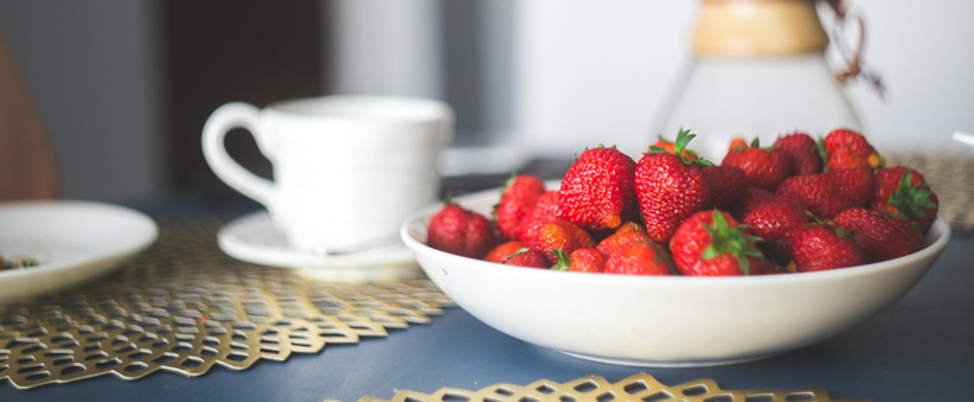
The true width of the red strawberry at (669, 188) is three centimetres.
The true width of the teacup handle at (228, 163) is three centimetres.
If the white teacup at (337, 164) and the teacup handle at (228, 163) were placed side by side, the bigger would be the white teacup.
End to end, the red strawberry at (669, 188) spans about four centimetres.
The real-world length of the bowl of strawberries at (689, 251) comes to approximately nineteen centimetres.
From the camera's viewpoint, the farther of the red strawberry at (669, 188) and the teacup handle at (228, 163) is the teacup handle.
